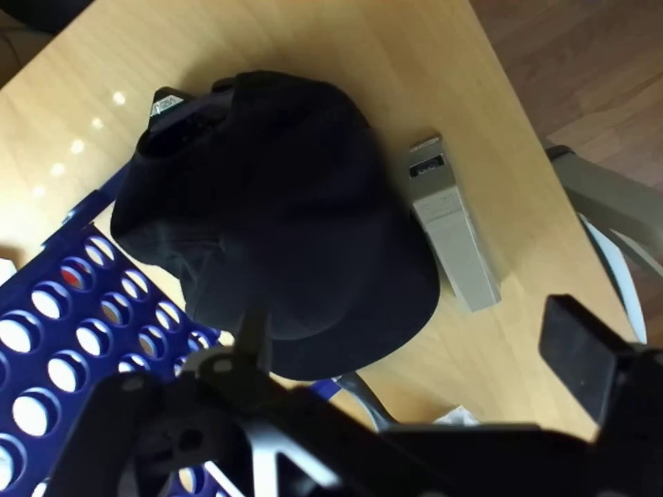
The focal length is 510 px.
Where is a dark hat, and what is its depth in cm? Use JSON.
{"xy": [283, 214], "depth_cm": 28.5}
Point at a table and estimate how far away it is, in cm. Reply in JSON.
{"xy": [365, 42], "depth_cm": 34.5}
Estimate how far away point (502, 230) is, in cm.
39.8
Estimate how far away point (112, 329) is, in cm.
33.8
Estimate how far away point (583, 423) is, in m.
0.478
